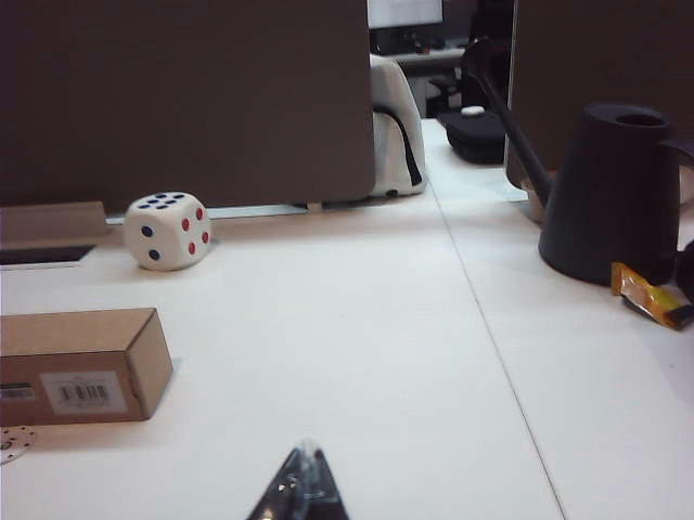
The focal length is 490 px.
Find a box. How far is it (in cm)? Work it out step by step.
Location: (76, 363)
Endpoints: (83, 312), (87, 421)
Size in pixels = √((87 - 83)² + (421 - 312)²) = 109 px
True size ≈ 9.0 cm
Distance = focal length × true size / size in pixels = 490 × 9.0 / 109 = 40.5 cm
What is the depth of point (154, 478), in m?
0.346
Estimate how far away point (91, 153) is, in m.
0.752
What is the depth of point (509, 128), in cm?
67.4
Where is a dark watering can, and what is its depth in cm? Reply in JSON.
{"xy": [613, 190], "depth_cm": 51.1}
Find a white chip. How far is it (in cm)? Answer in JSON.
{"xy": [12, 443], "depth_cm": 38.3}
